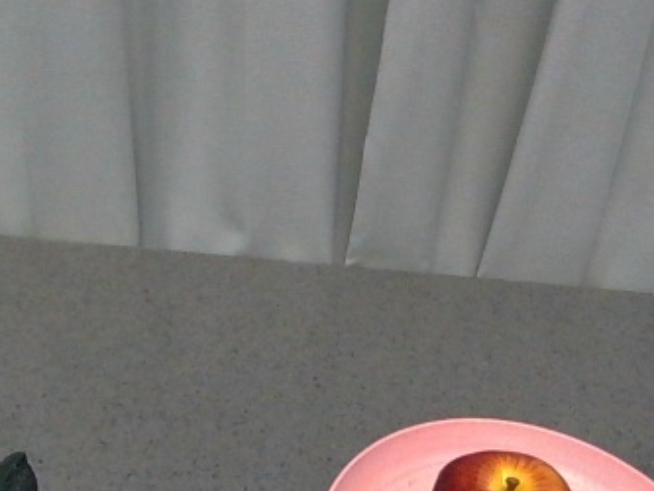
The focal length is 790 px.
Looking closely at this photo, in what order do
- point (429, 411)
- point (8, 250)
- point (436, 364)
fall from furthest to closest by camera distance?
1. point (8, 250)
2. point (436, 364)
3. point (429, 411)

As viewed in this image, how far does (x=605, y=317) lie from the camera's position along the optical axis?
0.717 m

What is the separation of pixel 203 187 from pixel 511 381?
0.329 meters

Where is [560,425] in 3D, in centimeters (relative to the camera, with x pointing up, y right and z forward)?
(-13.1, 17.0, 56.9)

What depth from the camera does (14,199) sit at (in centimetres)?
74.3

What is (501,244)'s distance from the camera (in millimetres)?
740

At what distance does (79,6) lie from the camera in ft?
2.174

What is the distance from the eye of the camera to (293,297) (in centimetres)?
69.9

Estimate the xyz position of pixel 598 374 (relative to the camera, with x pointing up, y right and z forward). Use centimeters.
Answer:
(-10.4, 21.7, 63.3)

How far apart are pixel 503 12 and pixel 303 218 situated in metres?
0.243

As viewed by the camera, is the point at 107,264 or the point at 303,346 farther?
the point at 107,264

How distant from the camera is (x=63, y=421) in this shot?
0.522 metres

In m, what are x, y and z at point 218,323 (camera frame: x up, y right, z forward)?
(-0.065, -0.091, 0.651)

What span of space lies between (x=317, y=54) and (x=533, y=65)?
0.179 meters

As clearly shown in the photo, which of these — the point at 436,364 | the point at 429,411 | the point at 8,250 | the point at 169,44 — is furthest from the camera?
the point at 8,250

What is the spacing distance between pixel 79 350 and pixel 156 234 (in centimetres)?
19.0

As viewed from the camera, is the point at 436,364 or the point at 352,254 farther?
the point at 352,254

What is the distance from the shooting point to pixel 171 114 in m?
0.707

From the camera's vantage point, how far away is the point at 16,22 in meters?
0.670

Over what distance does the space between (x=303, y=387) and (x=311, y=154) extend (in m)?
0.228

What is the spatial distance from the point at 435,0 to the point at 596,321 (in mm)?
310

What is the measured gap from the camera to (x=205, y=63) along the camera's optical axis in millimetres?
685

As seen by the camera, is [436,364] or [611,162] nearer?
[436,364]
